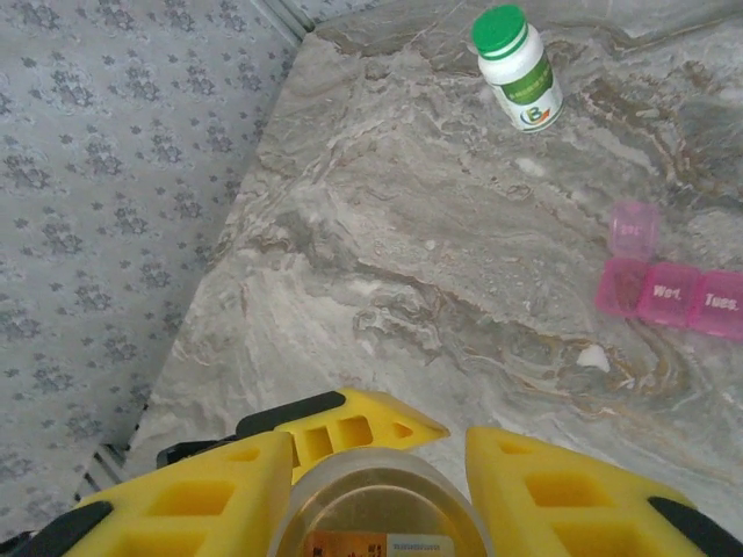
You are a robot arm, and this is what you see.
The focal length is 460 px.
In the wrist camera image, the vertical offset of the white bottle from the gripper's pointing line is 76 mm up.
Only counting the approach direction, the white bottle is forward of the fingertip plane by 315 mm.
Relative to my fingers, the white bottle is on my right.
To center on the pink case located at (669, 289), the arm must translate right.
Along where the gripper points, the separation between its tips and the pink case located at (669, 289) is 189 mm.
